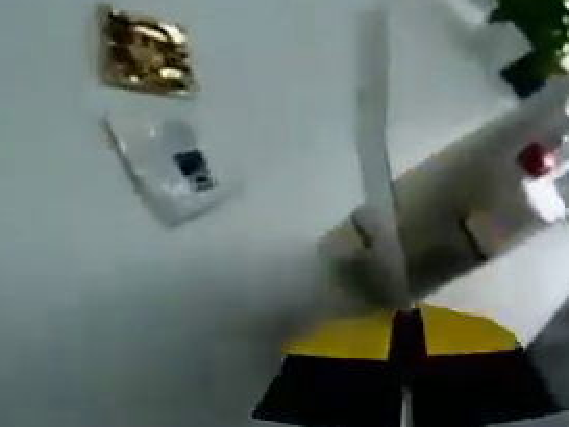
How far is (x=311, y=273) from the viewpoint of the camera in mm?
247

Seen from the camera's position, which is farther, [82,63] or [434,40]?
[434,40]

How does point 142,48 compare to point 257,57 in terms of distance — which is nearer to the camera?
point 142,48

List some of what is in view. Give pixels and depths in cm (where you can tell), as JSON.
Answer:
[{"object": "white box", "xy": [505, 223], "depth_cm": 20.4}, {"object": "thin flat packet", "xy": [376, 155]}, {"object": "gold sachet", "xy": [144, 46], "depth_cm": 24.4}, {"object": "plant", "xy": [540, 13], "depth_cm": 86.3}, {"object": "white sachet", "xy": [171, 167], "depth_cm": 22.0}]

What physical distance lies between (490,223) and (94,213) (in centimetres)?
18.8

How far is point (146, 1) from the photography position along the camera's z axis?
265 mm

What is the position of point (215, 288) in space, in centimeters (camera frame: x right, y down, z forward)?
(-3.3, 3.5, 20.3)

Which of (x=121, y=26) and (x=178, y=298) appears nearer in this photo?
(x=178, y=298)

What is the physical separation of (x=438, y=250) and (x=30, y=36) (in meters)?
0.244

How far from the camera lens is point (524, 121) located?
0.179 metres

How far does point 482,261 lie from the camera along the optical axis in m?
0.217

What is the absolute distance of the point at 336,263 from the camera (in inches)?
10.42

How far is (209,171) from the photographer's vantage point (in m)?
0.235

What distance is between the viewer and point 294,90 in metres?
0.332

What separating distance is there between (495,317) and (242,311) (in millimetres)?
250

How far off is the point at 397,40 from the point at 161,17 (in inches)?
16.04

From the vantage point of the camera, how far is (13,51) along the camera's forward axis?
0.591ft

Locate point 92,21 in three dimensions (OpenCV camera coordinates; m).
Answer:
(-0.118, -0.102, 0.224)
